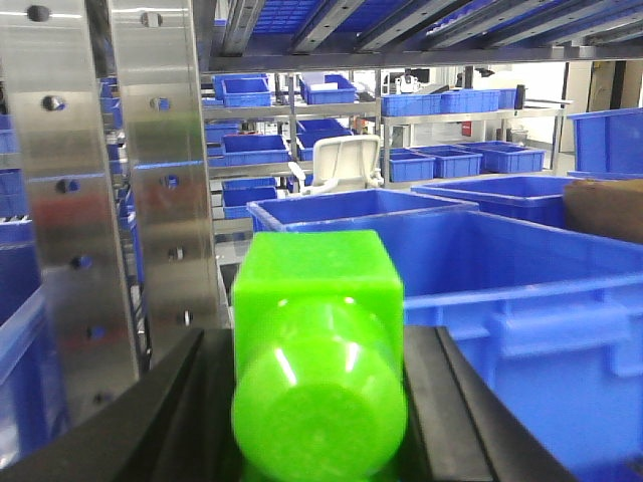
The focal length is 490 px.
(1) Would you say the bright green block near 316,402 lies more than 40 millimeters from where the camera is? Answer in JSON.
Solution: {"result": true}
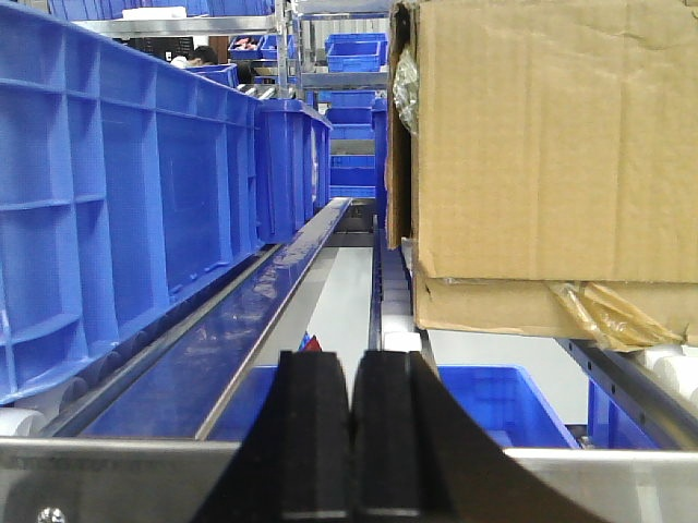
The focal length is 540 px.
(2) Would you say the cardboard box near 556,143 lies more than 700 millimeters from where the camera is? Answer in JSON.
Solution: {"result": false}
